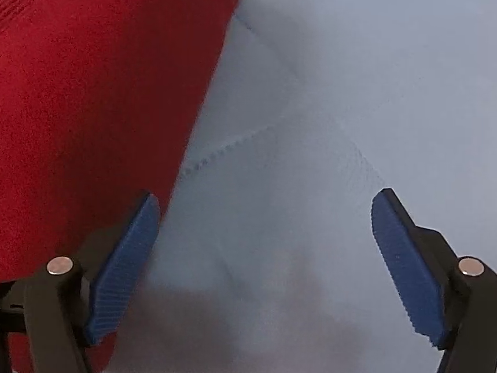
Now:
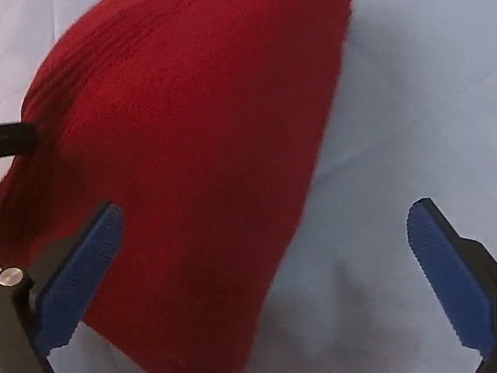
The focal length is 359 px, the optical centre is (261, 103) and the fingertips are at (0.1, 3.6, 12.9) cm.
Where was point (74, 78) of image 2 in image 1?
out of view
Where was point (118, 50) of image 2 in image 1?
out of view
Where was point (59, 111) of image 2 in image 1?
out of view
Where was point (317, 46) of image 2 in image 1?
[198, 23]
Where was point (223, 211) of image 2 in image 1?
[81, 189]
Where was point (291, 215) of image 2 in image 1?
[159, 198]
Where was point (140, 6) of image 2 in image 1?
out of view
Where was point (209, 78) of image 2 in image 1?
[75, 56]
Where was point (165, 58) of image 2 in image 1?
[33, 35]
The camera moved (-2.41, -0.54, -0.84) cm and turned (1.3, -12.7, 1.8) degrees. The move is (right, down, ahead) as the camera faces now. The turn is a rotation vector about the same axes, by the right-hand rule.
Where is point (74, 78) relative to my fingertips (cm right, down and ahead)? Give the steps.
Match in image 1: out of view, so can't triangulate
Estimated depth ≈ 19.8 cm
Right of the camera ≈ -11.4 cm
Down from the camera ≈ -1.5 cm
Offset = (right, down, depth) − fingertips = (-11.4, -1.5, 19.8) − (0.1, 3.6, 12.9) = (-11.5, -5.1, 6.9) cm
Between the fingers? no
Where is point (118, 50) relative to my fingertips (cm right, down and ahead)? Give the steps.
Match in image 1: out of view, so can't triangulate
Estimated depth ≈ 19.7 cm
Right of the camera ≈ -8.4 cm
Down from the camera ≈ -3.1 cm
Offset = (right, down, depth) − fingertips = (-8.4, -3.1, 19.7) − (0.1, 3.6, 12.9) = (-8.5, -6.7, 6.8) cm
Between the fingers? no
